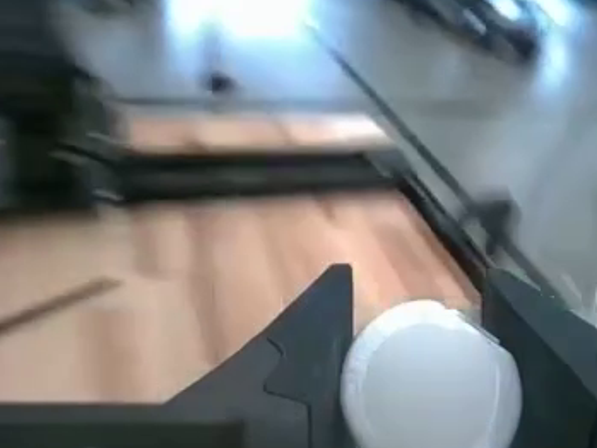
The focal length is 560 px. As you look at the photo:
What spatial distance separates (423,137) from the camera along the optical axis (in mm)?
2742

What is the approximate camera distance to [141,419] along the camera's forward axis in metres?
0.036

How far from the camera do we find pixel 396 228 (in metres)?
0.572

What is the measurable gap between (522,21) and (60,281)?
460.7 centimetres

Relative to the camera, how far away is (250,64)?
3257mm

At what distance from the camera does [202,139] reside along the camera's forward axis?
0.671 metres

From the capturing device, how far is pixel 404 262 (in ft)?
1.731

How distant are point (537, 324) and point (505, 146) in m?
2.956

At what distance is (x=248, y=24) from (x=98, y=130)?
11.634 feet

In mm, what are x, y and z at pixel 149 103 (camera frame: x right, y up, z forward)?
(-675, 560, 2661)

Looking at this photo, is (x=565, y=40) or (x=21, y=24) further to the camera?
(x=565, y=40)

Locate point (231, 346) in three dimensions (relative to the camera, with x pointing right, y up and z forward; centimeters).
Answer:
(-4.7, -9.0, 42.3)

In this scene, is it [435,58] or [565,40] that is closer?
[435,58]

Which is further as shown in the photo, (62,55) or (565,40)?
(565,40)

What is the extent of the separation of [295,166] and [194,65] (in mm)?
2660

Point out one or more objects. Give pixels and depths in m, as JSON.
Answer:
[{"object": "white-capped paint bottle", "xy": [430, 395], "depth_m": 0.077}]

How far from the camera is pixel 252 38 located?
364.5cm

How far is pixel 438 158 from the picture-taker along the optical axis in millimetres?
2588
